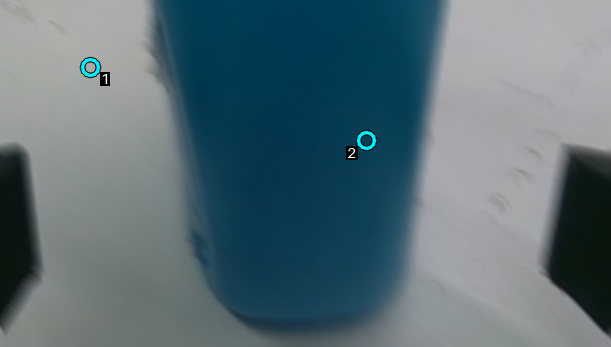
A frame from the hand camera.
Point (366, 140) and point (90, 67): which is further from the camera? That would be point (90, 67).
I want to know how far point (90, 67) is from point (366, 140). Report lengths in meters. About 0.140 metres, straight-line.
